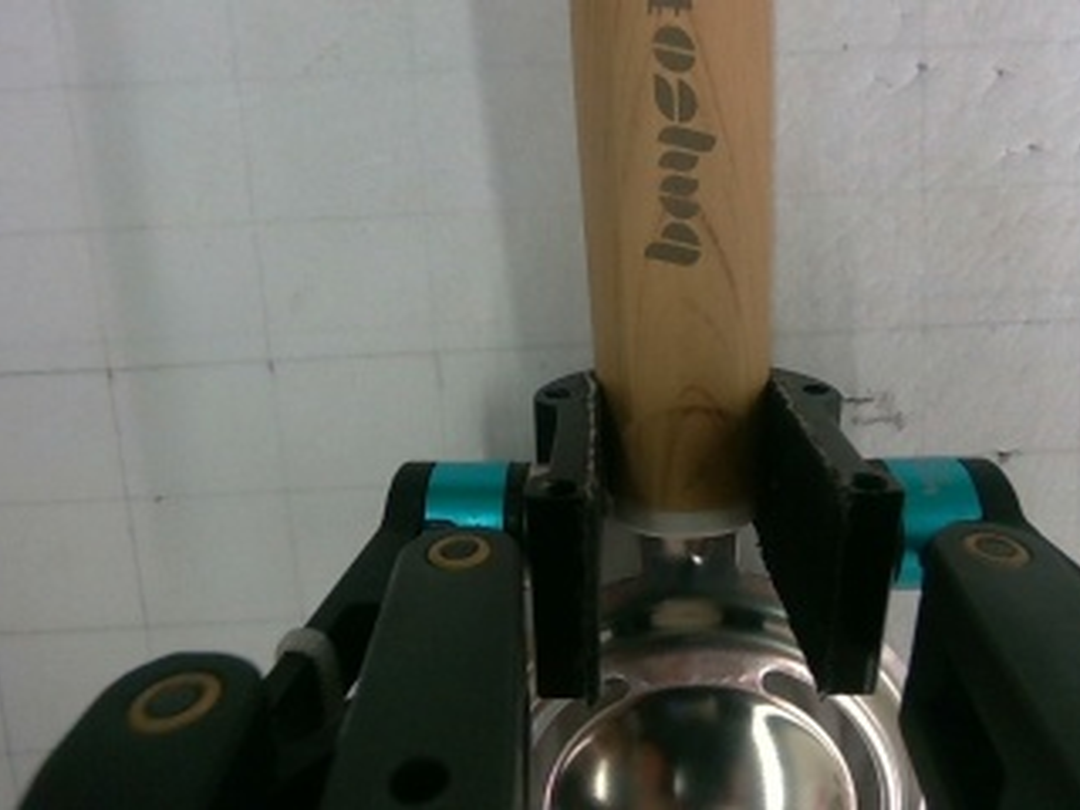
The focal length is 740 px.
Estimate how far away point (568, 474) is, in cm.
7.0
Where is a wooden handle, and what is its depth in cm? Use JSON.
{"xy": [669, 55], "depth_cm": 7.7}
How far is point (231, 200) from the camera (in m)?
0.105
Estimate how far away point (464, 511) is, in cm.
7.3
